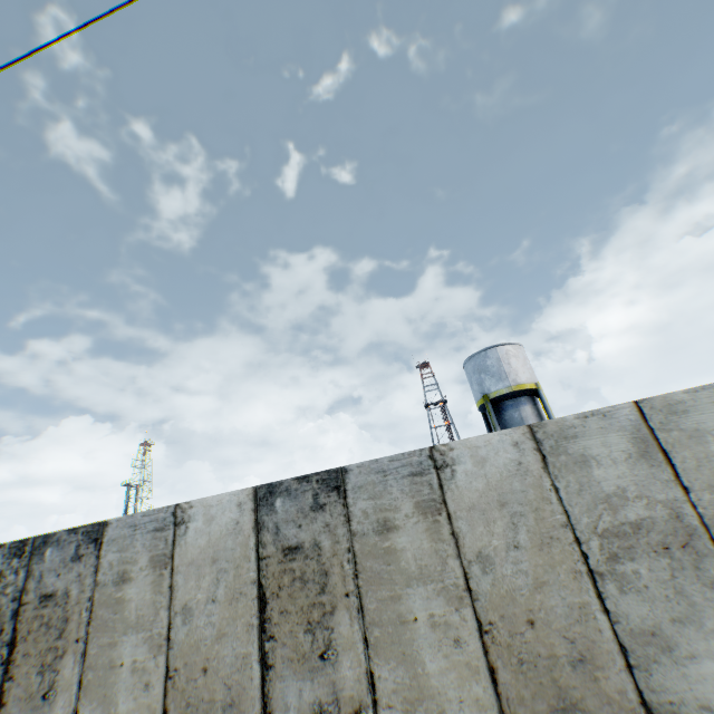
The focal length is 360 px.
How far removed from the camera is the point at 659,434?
13.1 feet

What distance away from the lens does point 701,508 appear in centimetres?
363

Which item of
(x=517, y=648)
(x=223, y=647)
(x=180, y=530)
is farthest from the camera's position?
(x=180, y=530)

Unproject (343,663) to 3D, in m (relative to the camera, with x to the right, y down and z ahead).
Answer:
(-0.15, 3.30, 3.84)

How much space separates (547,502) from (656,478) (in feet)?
3.77

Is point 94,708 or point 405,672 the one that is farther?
point 94,708

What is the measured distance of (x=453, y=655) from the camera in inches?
143

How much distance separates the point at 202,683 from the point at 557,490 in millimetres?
4606

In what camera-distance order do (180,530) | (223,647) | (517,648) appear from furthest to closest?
(180,530) > (223,647) > (517,648)

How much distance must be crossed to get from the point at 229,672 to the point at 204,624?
59 centimetres

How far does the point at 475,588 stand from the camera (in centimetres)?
382

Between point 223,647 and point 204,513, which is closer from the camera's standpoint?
point 223,647

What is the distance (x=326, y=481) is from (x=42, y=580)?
442 centimetres

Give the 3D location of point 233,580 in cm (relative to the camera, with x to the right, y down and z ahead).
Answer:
(-155, 280, 448)

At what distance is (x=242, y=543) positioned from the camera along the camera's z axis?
4637 millimetres

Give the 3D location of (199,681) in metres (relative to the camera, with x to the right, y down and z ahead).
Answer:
(-1.82, 3.73, 4.11)

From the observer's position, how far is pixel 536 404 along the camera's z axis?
2180 cm

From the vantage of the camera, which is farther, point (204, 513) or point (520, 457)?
point (204, 513)

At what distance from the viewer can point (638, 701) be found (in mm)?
3188

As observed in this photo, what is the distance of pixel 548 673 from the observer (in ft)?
11.2

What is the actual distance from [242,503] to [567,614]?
3.92m

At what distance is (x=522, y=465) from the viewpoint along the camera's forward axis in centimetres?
420

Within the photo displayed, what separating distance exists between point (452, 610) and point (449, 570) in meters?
0.37
